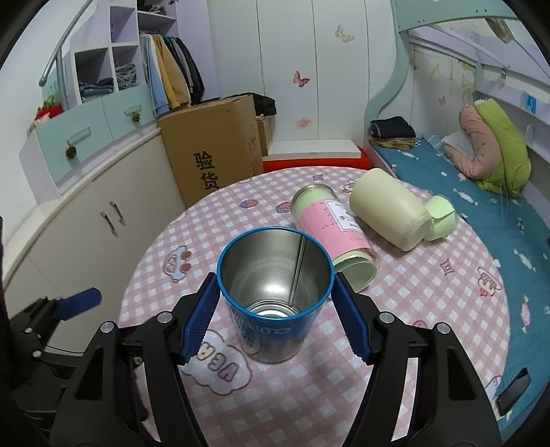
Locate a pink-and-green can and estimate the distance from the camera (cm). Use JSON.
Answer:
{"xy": [329, 234], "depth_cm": 20.3}

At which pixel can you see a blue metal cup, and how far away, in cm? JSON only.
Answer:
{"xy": [275, 295], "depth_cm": 14.9}

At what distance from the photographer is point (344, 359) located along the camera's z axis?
160 mm

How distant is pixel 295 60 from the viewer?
1.199 meters

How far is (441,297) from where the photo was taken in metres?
0.184

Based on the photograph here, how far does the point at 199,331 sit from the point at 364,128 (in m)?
1.768

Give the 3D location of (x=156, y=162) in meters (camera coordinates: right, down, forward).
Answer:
(-0.614, -0.307, 0.939)

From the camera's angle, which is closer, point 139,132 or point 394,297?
point 394,297

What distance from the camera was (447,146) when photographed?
3.539 ft

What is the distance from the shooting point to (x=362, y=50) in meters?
1.068

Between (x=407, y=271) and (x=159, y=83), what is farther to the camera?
(x=159, y=83)

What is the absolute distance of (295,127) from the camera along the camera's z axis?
154.8 cm

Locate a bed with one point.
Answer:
(481, 192)

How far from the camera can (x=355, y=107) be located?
4.527ft

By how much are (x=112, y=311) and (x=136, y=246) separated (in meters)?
0.323

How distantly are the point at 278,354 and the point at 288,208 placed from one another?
0.250 meters

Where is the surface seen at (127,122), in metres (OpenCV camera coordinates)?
(-0.741, -0.492, 0.776)

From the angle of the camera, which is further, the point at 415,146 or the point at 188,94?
the point at 415,146

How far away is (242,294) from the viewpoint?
14.7 cm

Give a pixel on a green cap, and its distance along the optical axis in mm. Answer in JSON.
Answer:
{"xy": [440, 220], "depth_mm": 221}

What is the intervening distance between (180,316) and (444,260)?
1.029ft
